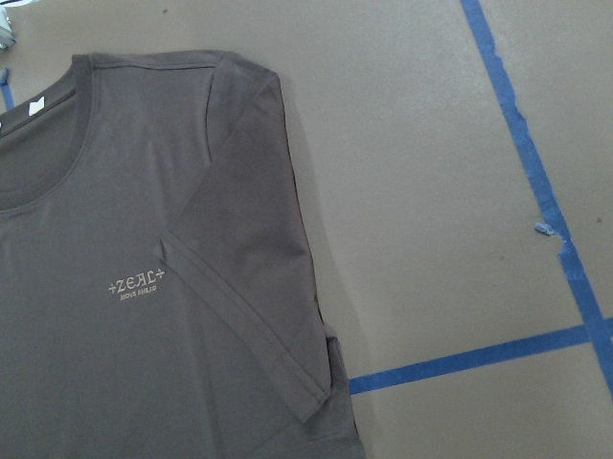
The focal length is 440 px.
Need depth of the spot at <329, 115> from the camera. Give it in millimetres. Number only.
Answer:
310
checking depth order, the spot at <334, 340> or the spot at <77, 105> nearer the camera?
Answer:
spot at <334, 340>
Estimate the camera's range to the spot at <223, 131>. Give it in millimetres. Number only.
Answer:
333
